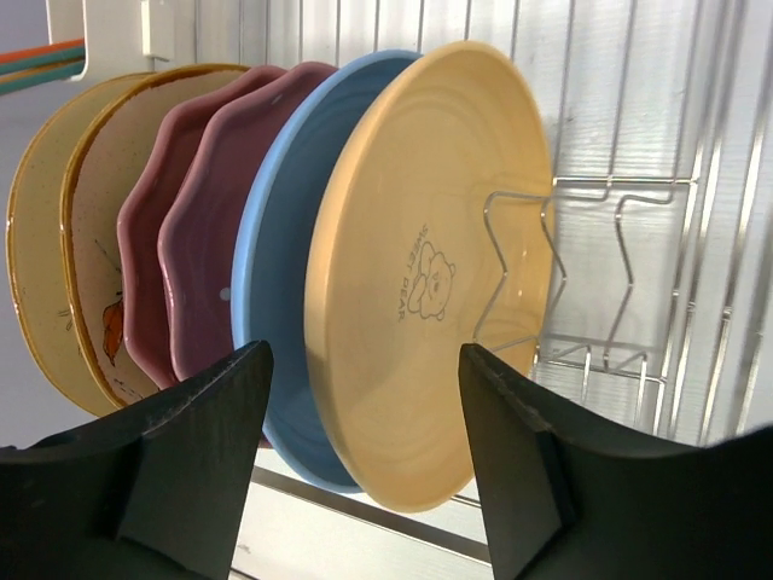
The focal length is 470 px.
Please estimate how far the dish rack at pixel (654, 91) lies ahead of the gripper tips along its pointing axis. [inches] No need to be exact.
7 in

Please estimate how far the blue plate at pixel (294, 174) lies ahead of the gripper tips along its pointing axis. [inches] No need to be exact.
2 in

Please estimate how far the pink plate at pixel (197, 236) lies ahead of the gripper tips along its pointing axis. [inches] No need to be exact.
2 in

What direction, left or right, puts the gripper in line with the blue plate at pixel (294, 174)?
Left

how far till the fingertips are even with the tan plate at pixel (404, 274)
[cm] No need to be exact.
4 cm

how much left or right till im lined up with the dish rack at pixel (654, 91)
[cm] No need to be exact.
Right 16 cm

